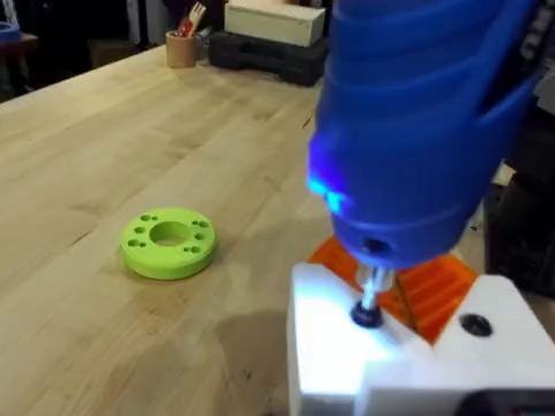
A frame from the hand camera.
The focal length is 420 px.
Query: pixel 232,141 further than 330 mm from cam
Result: yep
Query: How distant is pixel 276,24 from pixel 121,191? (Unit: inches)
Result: 22.1 in
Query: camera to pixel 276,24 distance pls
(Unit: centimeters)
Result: 87.3 cm
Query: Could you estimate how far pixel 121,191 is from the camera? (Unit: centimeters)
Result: 48.0 cm
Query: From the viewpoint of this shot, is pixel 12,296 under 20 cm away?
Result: nope
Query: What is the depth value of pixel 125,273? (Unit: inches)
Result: 14.9 in
